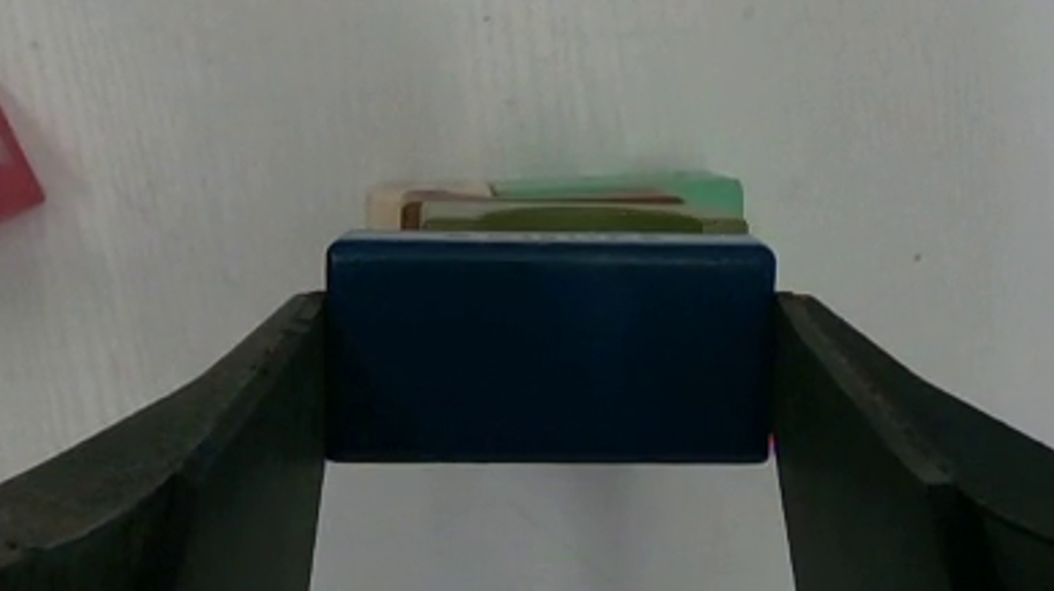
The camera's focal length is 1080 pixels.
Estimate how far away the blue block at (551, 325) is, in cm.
13.9
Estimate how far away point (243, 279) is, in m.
0.270
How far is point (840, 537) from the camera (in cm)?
10.4
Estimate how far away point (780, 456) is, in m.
0.132
